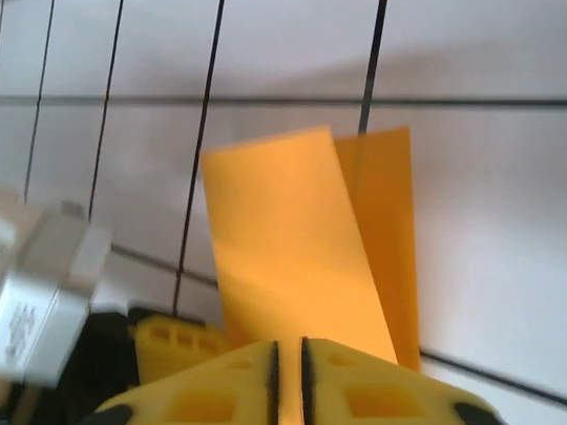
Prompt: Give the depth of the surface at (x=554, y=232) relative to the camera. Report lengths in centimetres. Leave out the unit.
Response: 14.2

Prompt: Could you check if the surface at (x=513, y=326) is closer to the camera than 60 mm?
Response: no

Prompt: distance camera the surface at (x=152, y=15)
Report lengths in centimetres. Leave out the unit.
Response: 27.0

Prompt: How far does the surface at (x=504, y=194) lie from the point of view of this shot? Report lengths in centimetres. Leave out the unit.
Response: 15.1

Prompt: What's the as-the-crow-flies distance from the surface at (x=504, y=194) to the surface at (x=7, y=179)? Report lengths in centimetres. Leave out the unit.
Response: 39.6

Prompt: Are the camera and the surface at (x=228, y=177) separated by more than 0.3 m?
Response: no

